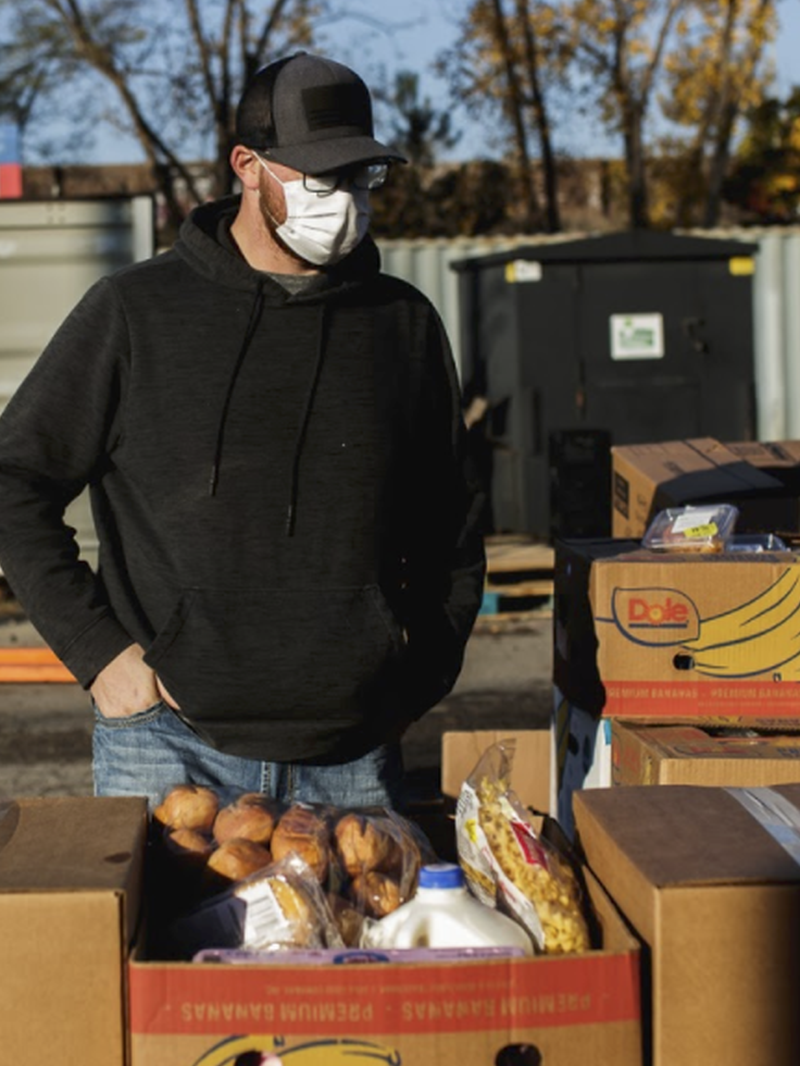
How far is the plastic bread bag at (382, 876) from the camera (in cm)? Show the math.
Edge pixels: (368, 810), (368, 929)
Actual size ≈ 15.5 cm
Apparent size = 929 - 810 = 119 px
Focal length ≈ 1680 px
Depth = focal length · actual size / apparent size = 1680 · 15.5 / 119 = 218.8 cm
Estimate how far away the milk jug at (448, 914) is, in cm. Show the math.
Edge pixels: (364, 937), (532, 943)
Actual size ≈ 19.6 cm
Apparent size = √((532 - 364)² + (943 - 937)²) = 168 px
Depth = focal length · actual size / apparent size = 1680 · 19.6 / 168 = 196.0 cm
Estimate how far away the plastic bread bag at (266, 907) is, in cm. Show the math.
Edge pixels: (170, 933), (333, 922)
Actual size ≈ 19.6 cm
Apparent size = √((333 - 170)² + (933 - 922)²) = 163 px
Depth = focal length · actual size / apparent size = 1680 · 19.6 / 163 = 202.0 cm
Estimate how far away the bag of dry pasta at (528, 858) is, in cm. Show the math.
Edge pixels: (483, 752), (586, 951)
Actual size ≈ 27.3 cm
Apparent size = √((586 - 483)² + (951 - 752)²) = 224 px
Depth = focal length · actual size / apparent size = 1680 · 27.3 / 224 = 204.8 cm
